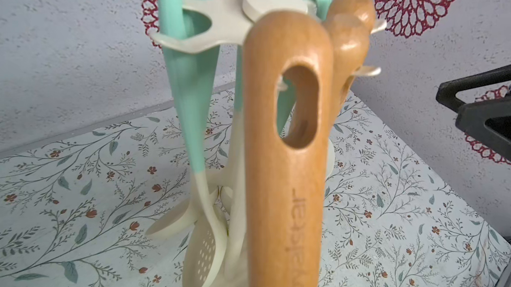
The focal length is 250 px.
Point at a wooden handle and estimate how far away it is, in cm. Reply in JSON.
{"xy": [288, 45], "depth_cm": 4.7}
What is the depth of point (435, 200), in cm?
60.1
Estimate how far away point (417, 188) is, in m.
0.61
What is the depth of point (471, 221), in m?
0.59
